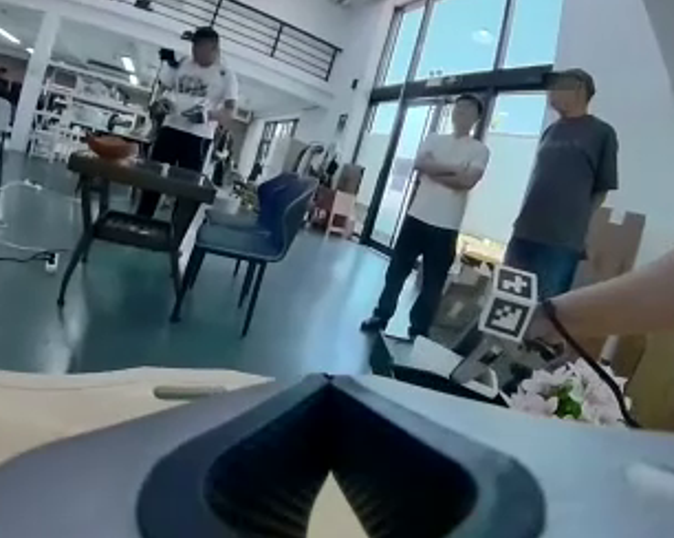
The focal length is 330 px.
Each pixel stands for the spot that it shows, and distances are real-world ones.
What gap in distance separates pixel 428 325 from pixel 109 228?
1.87 metres

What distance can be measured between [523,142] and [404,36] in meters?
3.24

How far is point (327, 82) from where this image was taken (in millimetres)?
5943

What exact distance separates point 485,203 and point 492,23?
248.1cm

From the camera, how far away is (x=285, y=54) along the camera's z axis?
5.42 m

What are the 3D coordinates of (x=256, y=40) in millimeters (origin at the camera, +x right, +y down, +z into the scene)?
(-1458, -4101, 5046)

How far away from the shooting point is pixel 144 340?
129.6cm

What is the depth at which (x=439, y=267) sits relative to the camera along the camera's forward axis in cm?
203.1

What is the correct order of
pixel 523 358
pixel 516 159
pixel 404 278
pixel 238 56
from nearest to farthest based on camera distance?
pixel 523 358
pixel 404 278
pixel 516 159
pixel 238 56

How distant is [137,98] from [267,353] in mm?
5570

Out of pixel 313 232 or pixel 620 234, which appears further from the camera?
pixel 313 232

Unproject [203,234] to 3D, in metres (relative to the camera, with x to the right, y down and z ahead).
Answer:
(-0.644, -0.154, 1.533)

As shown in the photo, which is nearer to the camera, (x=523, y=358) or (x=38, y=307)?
(x=523, y=358)

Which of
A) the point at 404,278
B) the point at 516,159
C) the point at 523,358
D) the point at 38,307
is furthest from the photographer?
the point at 516,159

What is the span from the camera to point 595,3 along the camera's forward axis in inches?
83.10

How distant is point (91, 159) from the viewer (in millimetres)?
1074

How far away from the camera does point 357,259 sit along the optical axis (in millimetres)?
4090

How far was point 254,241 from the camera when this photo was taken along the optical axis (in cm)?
168.5

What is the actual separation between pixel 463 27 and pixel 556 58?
192.7cm

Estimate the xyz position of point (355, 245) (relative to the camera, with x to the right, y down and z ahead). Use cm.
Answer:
(27.7, -33.4, 488.7)

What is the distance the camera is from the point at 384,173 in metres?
5.04

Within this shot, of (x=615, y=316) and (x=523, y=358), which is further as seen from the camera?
(x=523, y=358)

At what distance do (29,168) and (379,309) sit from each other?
4522 millimetres
